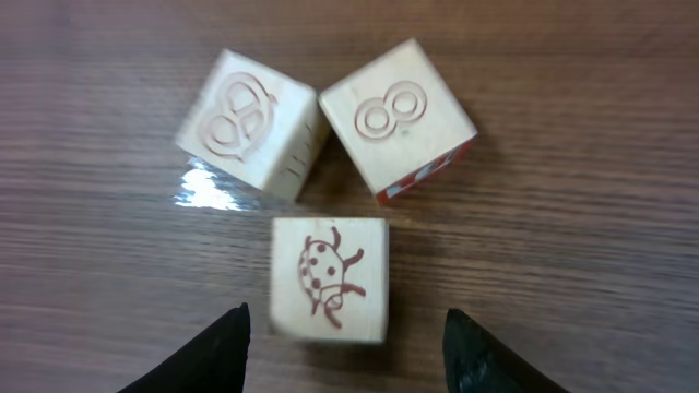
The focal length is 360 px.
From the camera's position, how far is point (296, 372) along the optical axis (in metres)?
0.116

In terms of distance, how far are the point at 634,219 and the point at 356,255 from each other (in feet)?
0.290

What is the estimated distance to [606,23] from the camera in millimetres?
115

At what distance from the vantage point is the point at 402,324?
4.45 inches

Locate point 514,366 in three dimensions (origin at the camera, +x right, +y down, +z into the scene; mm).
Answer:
(30, 31, 63)

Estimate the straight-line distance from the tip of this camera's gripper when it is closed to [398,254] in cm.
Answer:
3.1

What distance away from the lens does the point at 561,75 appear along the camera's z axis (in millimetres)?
115

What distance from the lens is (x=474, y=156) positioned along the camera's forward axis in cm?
11.6

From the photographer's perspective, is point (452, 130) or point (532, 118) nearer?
point (452, 130)

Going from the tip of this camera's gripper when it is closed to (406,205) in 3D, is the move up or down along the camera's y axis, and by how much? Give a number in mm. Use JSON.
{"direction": "up", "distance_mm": 32}

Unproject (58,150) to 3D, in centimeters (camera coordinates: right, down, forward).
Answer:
(-11.3, -1.8, 13.7)

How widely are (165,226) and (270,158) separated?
61mm

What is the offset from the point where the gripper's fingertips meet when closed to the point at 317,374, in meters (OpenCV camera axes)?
(-0.009, 0.024, 0.020)

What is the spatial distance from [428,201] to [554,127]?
4.7cm

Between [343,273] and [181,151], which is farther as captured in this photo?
[181,151]

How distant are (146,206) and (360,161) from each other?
0.287 feet

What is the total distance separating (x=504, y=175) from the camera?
11.4cm

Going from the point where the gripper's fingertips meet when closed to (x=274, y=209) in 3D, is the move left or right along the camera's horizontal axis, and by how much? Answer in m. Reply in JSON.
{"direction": "left", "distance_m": 0.025}

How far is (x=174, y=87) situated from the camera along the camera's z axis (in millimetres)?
133

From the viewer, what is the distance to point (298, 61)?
128mm

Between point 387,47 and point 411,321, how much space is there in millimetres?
93

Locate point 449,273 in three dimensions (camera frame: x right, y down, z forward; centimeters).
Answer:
(3.3, 2.5, 11.3)

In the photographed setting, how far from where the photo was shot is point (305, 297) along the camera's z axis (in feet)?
0.288

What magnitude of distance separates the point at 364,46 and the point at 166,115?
0.254 ft

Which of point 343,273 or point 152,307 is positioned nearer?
point 343,273
